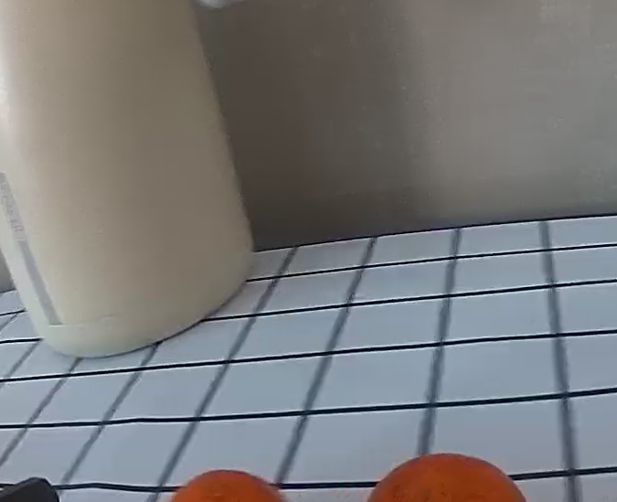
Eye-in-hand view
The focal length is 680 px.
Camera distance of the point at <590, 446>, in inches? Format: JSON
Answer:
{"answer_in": 7.7}
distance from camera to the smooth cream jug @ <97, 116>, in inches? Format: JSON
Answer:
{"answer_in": 11.7}
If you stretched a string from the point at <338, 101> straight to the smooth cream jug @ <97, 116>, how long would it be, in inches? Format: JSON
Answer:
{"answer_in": 6.1}
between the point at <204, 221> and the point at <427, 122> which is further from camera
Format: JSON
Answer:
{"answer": "point at <427, 122>"}
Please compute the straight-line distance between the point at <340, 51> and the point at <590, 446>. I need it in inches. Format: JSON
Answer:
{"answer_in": 10.8}
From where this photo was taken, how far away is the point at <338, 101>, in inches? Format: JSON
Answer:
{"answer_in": 15.9}
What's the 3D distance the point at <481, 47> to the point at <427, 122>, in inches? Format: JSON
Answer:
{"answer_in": 2.2}
